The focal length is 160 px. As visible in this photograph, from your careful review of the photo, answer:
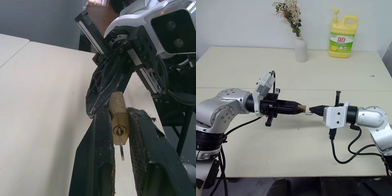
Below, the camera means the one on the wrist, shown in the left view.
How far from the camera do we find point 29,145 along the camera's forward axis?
0.813 ft

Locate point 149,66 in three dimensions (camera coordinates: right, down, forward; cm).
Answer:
(4.9, -3.0, 15.2)

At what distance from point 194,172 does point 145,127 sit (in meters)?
0.429

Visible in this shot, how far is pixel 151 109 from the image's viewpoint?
14.61 inches

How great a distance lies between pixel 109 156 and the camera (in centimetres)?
6.1

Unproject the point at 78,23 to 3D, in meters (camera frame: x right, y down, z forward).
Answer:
(-0.017, -0.068, 0.147)

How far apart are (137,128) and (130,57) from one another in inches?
3.71

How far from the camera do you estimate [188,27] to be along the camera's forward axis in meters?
0.118

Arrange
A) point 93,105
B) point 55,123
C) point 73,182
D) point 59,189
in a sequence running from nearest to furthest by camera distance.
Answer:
point 73,182
point 93,105
point 59,189
point 55,123

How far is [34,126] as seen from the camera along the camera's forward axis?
10.91 inches

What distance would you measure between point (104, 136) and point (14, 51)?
49.4cm

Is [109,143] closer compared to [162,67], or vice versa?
[109,143]

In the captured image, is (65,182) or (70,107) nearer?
(65,182)

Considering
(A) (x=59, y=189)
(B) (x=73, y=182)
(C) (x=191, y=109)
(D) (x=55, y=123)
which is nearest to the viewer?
(B) (x=73, y=182)

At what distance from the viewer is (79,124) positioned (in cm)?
29.8

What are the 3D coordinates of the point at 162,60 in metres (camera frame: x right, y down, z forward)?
(0.065, -0.038, 0.160)

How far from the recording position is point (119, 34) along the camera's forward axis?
154 mm

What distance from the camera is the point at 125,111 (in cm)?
9.4

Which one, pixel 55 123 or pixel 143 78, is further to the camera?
pixel 55 123

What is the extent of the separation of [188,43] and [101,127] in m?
0.108

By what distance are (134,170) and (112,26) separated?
13.5 cm

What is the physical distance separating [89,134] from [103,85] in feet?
0.191

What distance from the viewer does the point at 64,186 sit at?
8.36 inches
